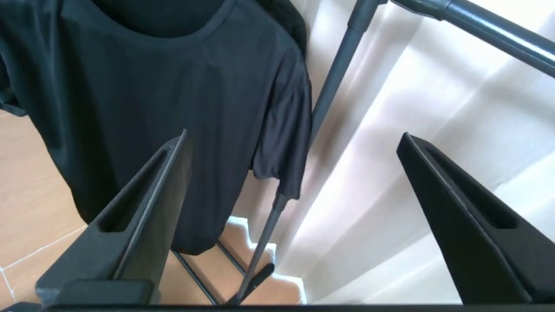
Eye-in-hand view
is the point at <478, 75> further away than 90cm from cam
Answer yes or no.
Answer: no
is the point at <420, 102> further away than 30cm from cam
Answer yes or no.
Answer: yes
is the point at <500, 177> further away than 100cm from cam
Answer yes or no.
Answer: no
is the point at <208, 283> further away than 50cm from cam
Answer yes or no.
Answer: yes
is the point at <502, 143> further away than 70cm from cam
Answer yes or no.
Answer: no
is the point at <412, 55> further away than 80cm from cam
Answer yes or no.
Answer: no
